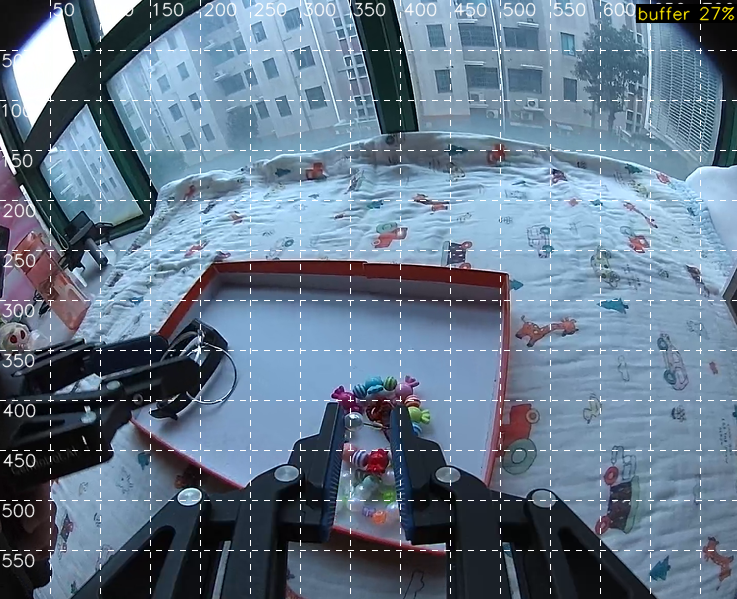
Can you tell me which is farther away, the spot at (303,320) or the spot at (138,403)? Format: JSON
{"estimate": "spot at (303,320)"}
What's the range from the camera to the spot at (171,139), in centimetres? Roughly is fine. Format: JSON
{"estimate_cm": 52}
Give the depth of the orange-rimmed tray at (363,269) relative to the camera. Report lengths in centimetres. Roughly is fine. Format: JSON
{"estimate_cm": 27}
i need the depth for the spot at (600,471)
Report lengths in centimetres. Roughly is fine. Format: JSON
{"estimate_cm": 13}
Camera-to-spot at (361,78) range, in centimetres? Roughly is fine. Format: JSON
{"estimate_cm": 40}
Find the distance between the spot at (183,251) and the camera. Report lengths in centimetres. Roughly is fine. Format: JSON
{"estimate_cm": 42}
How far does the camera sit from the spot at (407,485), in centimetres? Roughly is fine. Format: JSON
{"estimate_cm": 7}
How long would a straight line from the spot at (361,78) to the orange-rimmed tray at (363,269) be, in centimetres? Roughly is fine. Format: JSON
{"estimate_cm": 34}
